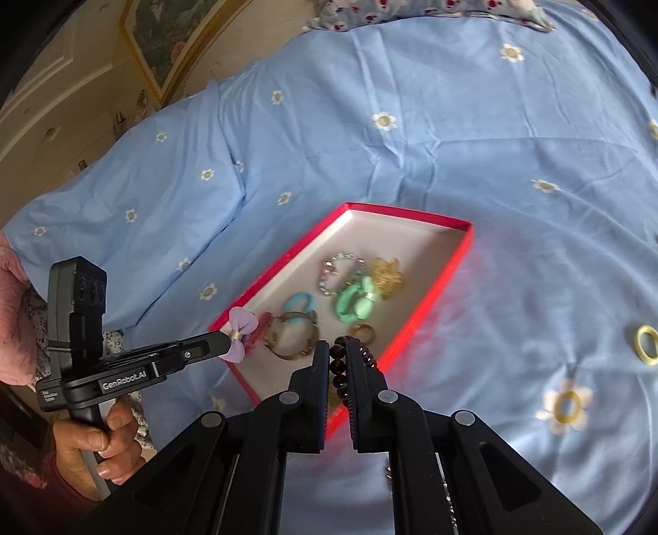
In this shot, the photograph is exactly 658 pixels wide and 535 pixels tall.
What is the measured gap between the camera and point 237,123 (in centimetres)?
67.4

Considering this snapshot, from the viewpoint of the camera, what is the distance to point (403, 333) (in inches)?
7.75

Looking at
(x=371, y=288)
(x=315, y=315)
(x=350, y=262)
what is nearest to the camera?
(x=371, y=288)

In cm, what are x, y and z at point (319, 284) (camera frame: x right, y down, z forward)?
(-1.9, 0.3, 31.7)

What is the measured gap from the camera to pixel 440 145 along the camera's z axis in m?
0.390

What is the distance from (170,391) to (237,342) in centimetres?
26.6

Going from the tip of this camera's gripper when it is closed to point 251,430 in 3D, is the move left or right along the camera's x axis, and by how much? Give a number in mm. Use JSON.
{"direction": "left", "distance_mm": 25}

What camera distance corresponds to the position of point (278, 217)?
1.879ft

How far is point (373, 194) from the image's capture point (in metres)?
0.459

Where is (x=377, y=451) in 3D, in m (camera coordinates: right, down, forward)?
(0.014, 0.054, 0.066)

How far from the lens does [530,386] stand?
0.435 ft

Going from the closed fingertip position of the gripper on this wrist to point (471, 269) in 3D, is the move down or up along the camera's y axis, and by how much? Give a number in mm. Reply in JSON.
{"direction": "up", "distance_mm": 50}

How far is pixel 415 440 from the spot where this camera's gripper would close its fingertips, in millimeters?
75

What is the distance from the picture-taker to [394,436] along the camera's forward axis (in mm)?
65

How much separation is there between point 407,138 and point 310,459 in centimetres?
51.1

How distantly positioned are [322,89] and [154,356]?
0.592m

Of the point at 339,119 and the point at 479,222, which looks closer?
the point at 479,222

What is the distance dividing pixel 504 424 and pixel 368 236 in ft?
0.940

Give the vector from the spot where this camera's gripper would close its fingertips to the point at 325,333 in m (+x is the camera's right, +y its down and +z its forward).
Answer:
(-0.011, 0.017, 0.128)

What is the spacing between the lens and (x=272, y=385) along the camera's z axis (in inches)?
9.18

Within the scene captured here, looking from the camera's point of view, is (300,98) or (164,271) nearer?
(300,98)

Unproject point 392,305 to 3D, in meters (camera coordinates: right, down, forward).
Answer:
(0.059, 0.023, 0.251)

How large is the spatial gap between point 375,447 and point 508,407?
0.133 metres

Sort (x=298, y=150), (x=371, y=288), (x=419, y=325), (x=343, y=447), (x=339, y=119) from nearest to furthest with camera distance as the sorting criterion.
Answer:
(x=343, y=447) < (x=419, y=325) < (x=371, y=288) < (x=339, y=119) < (x=298, y=150)

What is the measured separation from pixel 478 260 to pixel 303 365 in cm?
21.6

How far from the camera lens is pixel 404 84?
37.9 cm
